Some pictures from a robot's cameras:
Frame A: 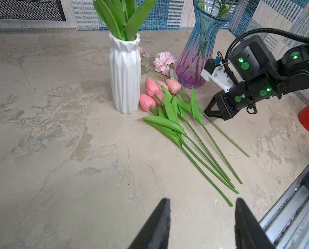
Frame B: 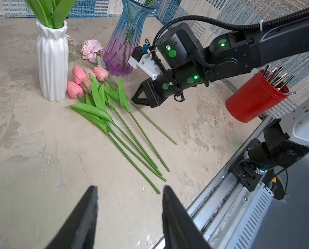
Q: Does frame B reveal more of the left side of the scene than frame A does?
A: No
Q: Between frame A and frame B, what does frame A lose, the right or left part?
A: Right
